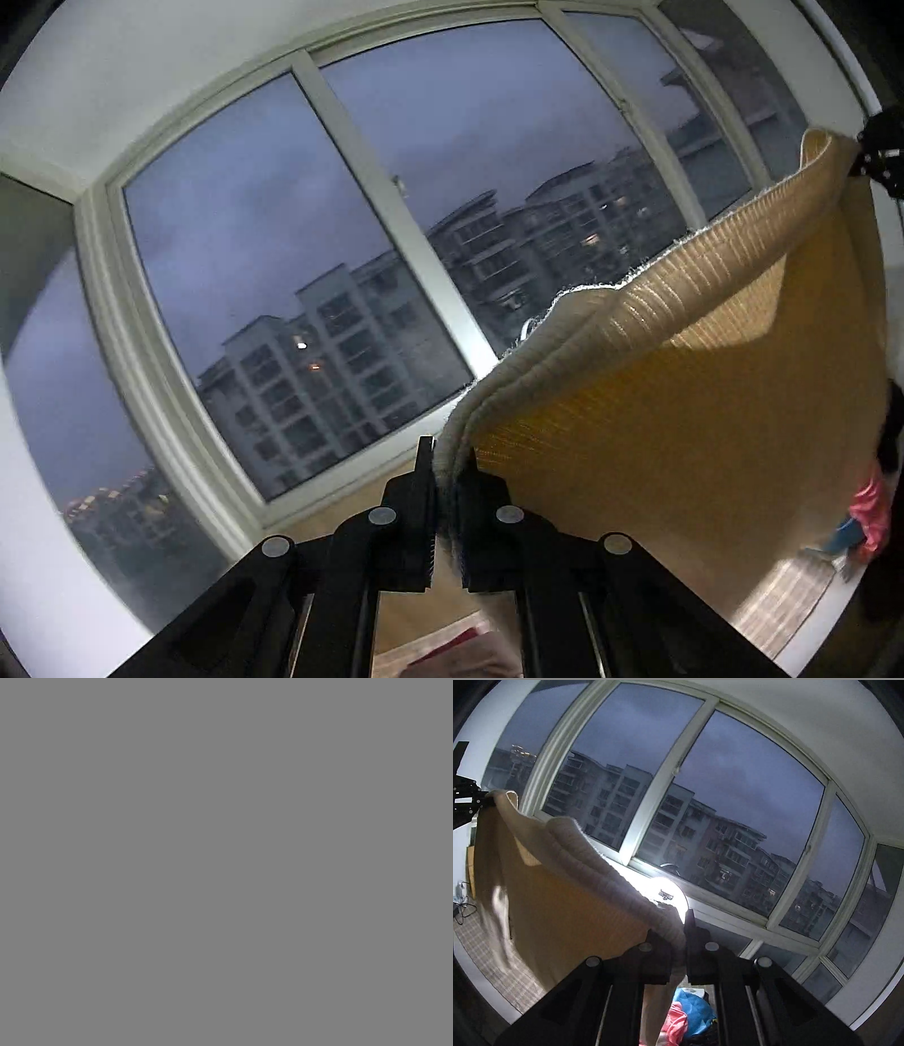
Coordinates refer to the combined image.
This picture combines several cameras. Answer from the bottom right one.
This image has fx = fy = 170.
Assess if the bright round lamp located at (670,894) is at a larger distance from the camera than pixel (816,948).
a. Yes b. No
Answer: b.
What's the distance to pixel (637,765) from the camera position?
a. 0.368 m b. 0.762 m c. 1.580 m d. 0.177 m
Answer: b.
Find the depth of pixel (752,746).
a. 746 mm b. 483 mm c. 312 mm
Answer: a.
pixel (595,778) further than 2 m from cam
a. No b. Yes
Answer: a.
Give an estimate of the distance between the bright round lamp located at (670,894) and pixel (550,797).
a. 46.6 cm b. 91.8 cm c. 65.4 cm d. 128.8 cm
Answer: b.
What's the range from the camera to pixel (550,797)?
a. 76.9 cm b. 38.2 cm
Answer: a.
